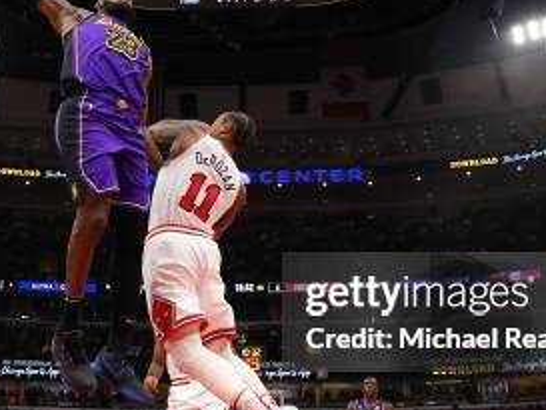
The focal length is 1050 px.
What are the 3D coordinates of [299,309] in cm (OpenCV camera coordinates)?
(87, 358, 3646)

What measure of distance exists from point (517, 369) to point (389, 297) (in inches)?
136

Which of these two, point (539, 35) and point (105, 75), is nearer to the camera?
point (105, 75)

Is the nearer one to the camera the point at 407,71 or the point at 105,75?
the point at 105,75

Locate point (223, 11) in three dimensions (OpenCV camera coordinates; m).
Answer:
(-0.72, -2.79, 14.95)

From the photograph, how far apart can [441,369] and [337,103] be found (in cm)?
1540

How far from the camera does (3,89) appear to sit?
38195 mm

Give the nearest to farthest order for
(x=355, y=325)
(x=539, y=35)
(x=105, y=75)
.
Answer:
(x=105, y=75)
(x=355, y=325)
(x=539, y=35)

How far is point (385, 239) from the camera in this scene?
1527 inches

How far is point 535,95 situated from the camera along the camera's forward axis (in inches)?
1467

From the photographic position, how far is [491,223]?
38046 millimetres

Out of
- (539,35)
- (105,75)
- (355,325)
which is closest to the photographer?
(105,75)

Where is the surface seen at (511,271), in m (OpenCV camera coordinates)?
(6.37, 1.77, 28.98)

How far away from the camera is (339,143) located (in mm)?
38708

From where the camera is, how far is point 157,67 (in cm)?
2823

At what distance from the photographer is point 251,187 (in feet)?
128

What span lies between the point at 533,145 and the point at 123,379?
32.3 metres

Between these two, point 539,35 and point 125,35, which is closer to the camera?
point 125,35

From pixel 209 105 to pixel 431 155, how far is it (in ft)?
26.9

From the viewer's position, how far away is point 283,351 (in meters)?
39.3

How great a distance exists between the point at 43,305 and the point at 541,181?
18926 mm

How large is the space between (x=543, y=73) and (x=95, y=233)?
33.9m

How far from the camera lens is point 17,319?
39.1 metres
